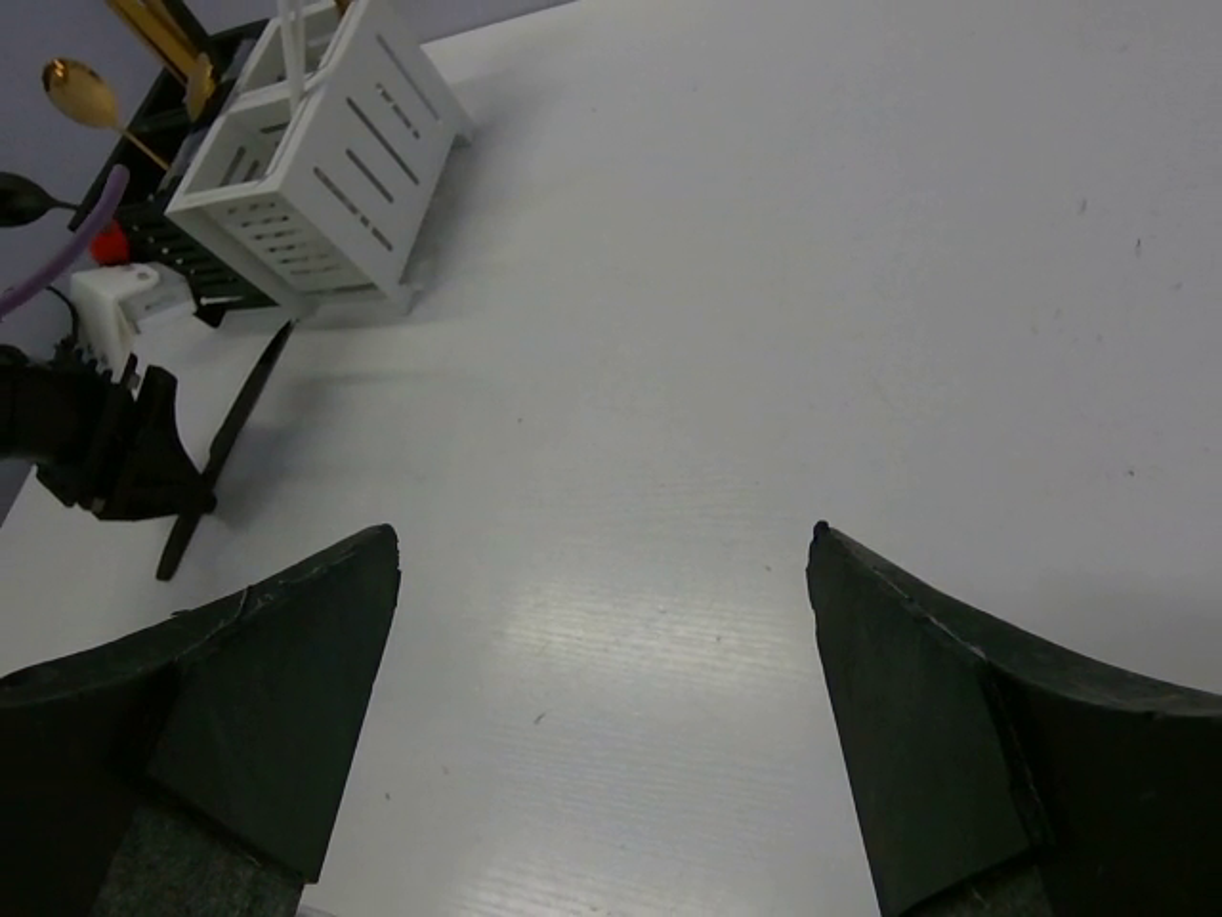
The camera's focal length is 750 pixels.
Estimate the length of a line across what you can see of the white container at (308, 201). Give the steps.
Physical span ≈ 21.6 cm
Opposite edges: (268, 292), (410, 34)
Apparent span = √((410 − 268)² + (292 − 34)²) = 294 px
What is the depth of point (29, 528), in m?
0.61
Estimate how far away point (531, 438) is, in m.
0.46
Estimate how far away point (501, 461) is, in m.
0.46
